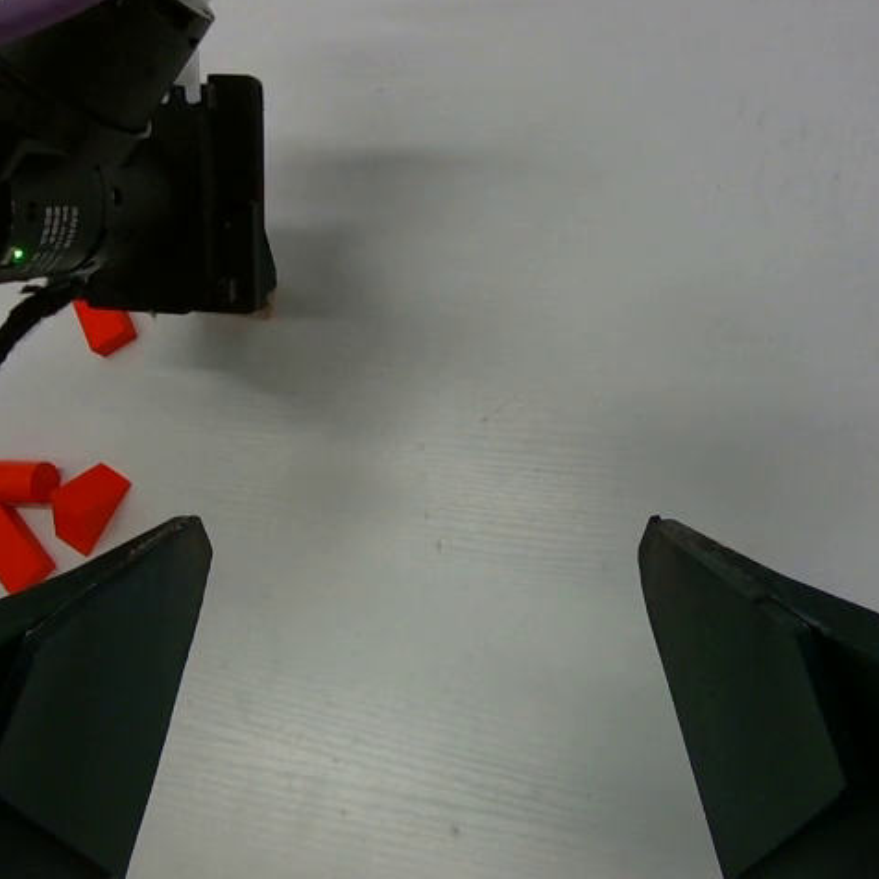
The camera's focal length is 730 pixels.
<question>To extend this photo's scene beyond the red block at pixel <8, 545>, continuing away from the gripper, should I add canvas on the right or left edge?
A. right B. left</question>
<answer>B</answer>
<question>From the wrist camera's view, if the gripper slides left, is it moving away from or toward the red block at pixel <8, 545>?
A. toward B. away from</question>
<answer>A</answer>
